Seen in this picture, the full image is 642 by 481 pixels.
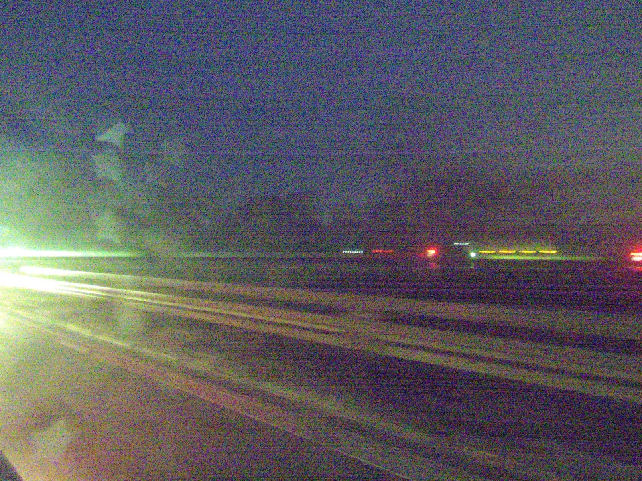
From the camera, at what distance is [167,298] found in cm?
1156

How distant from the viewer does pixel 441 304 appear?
8032 mm

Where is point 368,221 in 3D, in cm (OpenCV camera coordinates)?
(107, -42, 909)

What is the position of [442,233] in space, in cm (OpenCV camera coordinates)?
(239, -14, 808)

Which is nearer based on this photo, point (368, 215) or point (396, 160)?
point (396, 160)

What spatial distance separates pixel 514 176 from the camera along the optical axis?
8.17 metres

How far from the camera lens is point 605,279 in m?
8.04

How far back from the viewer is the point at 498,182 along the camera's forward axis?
7.23 m

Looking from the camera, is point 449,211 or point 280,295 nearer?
point 449,211

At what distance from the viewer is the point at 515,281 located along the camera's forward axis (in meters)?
7.40

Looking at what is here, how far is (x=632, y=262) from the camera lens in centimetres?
837

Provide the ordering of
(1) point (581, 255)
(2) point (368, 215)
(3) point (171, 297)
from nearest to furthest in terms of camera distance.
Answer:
(1) point (581, 255), (2) point (368, 215), (3) point (171, 297)

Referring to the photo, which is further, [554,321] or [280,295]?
[280,295]

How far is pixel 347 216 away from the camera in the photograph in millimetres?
9632

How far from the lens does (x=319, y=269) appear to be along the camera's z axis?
26597mm

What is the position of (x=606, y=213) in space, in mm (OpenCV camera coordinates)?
(4748, -430, 7026)

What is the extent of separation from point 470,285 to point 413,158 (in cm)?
256

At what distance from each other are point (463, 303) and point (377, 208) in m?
2.71

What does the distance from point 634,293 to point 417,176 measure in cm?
440

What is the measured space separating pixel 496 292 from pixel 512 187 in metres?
2.24

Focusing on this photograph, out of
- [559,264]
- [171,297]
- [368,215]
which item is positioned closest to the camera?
[559,264]

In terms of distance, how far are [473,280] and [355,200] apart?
131 inches

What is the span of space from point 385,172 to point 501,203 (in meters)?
2.05
